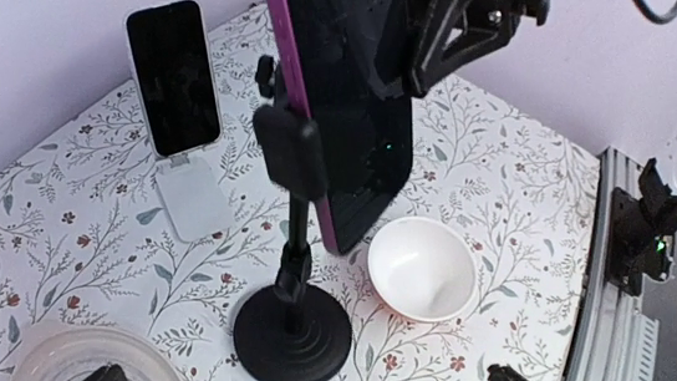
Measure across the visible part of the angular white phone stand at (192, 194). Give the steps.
Physical size ≈ 6.7 cm
Edge pixels: (164, 207), (216, 184)
Size in the image = √((216 - 164)² + (207 - 184)²) = 57 px
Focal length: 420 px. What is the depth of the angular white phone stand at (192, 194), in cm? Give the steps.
Depth = focal length · physical size / size in the image = 420 · 6.7 / 57 = 49.4 cm
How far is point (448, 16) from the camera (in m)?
0.163
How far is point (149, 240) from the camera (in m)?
0.441
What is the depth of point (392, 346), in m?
0.397
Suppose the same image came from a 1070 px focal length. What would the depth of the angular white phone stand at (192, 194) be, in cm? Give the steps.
Depth = focal length · physical size / size in the image = 1070 · 6.7 / 57 = 125.8 cm
